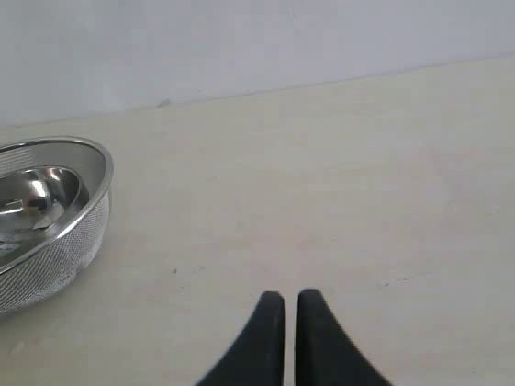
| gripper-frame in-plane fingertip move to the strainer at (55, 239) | Left 161 millimetres and down 63 millimetres |
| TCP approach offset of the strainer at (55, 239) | 187 millimetres |
